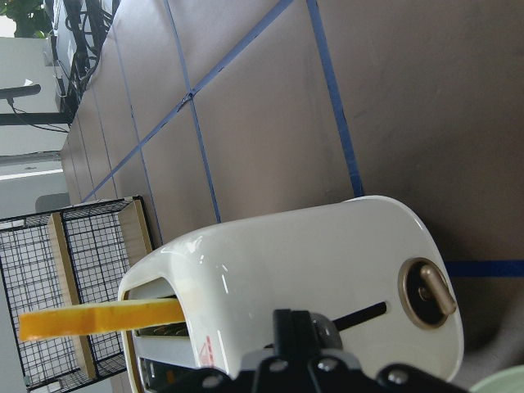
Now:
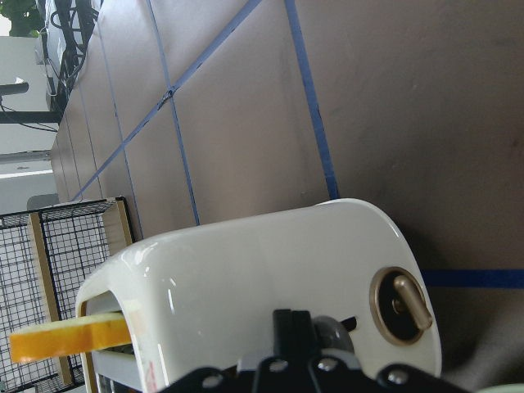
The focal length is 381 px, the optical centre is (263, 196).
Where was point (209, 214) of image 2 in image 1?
[230, 212]
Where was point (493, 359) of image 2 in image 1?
[514, 342]
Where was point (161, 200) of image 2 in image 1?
[180, 198]
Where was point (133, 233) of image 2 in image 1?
[151, 231]
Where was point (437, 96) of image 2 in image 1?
[460, 100]
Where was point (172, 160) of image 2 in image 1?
[192, 160]
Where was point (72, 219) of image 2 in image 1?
[89, 218]
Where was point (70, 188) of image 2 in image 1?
[82, 188]
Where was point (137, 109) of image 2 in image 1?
[154, 110]
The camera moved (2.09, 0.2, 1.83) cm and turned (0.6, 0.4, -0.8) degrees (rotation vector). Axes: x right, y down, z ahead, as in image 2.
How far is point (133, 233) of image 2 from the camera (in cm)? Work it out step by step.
In image 1: (151, 231)
Lens distortion: small
With the camera's turn undone = (151, 231) rotated by (-0.6, -0.4, 0.8) degrees = (147, 234)
Shift in x = 147 - 133 = 14 px
Pixels from centre = 147 - 263 = -116 px
Depth = (focal length * move right - pixels from centre * move ahead) / shift = (381 * 2.09 - (-116) * 1.83) / 14 = (796.29 - (-212.28)) / 14 = 1008.57 / 14 = 72.0 cm
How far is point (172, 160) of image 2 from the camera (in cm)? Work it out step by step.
In image 1: (192, 160)
Lens distortion: small
With the camera's turn undone = (192, 160) rotated by (-0.6, -0.4, 0.8) degrees = (190, 163)
Shift in x = 190 - 172 = 18 px
Pixels from centre = 190 - 263 = -73 px
Depth = (focal length * move right - pixels from centre * move ahead) / shift = (381 * 2.09 - (-73) * 1.83) / 18 = (796.29 - (-133.59)) / 18 = 929.88 / 18 = 51.7 cm
